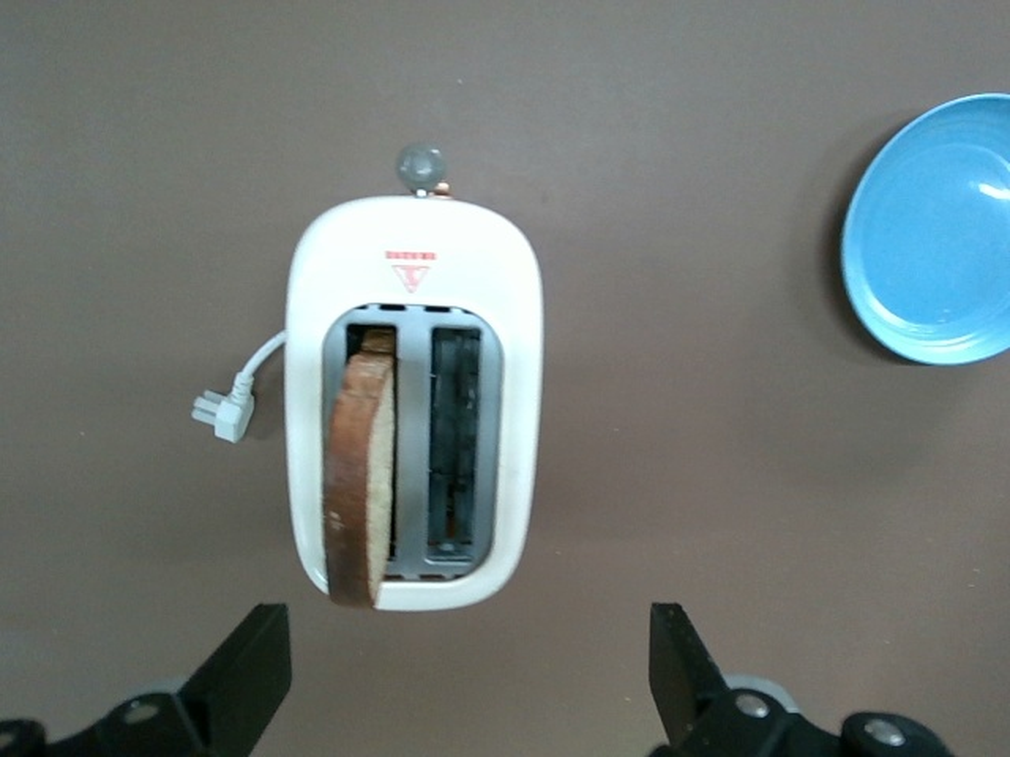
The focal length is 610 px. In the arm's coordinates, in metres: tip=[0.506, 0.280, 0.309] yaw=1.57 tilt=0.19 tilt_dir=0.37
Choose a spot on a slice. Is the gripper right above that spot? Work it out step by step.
Slice: pixel (363, 421)
Going straight down, the gripper lands at: (468, 423)
Offset right in the image: about -0.042 m
Offset up in the image: about 0.024 m
Image right, in the arm's axes = (cos(yaw), sin(yaw)) = (cos(1.57), sin(1.57)) = (0.001, 1.000)
Image up, in the arm's axes = (-sin(yaw), cos(yaw)) = (-1.000, 0.001)
Move = offset right * image right + offset up * image up = -0.042 * (0.001, 1.000) + 0.024 * (-1.000, 0.001) = (-0.024, -0.042) m
Goal = tip + move = (0.506, 0.280) + (-0.024, -0.042) = (0.482, 0.238) m
Distance to move = sqrt((-0.024)^2 + (-0.042)^2) = 0.048 m
Lined up (within 0.02 m)? 0.048 >= 0.02, so no
